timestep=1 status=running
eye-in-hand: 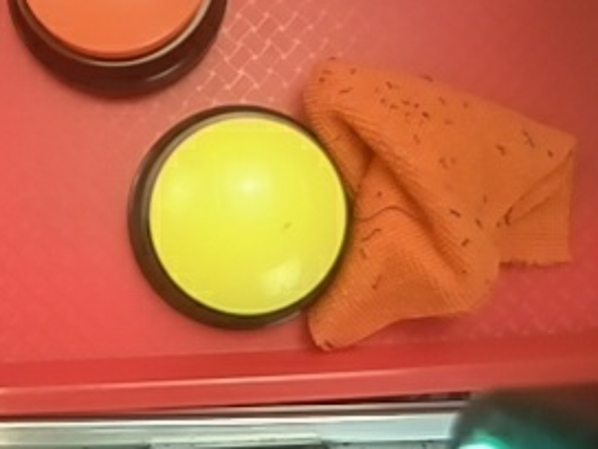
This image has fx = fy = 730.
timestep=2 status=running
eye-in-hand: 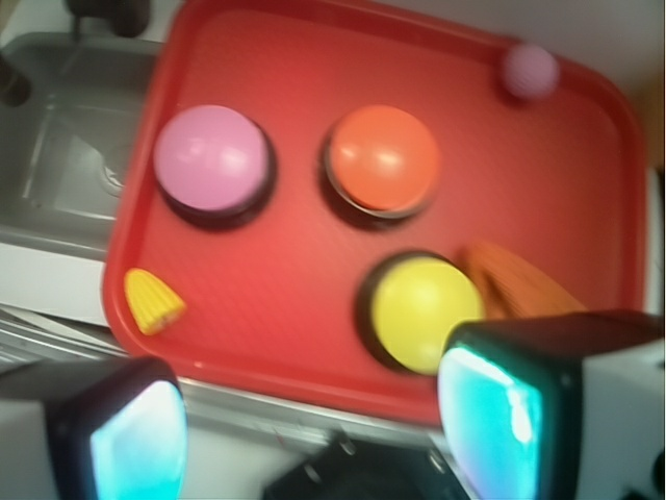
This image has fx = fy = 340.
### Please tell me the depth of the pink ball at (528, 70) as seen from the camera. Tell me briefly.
Close to 25.9 centimetres.

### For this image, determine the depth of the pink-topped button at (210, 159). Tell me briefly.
22.1 centimetres from the camera.

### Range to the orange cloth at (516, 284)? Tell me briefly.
Approximately 23.9 centimetres.

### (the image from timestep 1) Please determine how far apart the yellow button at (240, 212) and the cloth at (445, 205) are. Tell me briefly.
About 7.9 centimetres.

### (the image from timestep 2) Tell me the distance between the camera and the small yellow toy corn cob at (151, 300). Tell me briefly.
22.0 centimetres or so.

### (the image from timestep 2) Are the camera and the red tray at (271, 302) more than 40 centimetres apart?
no

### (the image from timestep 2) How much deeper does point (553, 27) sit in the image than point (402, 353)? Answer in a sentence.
Point (553, 27) sits 3.7 centimetres further back.

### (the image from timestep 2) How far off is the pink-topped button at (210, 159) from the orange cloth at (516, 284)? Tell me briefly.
22.7 centimetres

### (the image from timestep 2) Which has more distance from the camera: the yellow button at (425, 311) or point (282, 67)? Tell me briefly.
point (282, 67)

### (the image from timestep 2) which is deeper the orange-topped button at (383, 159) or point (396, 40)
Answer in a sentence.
It's point (396, 40).

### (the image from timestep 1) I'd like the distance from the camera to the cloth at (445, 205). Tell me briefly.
28.6 centimetres or so.

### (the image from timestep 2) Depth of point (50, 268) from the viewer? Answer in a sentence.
The depth is 24.6 centimetres.

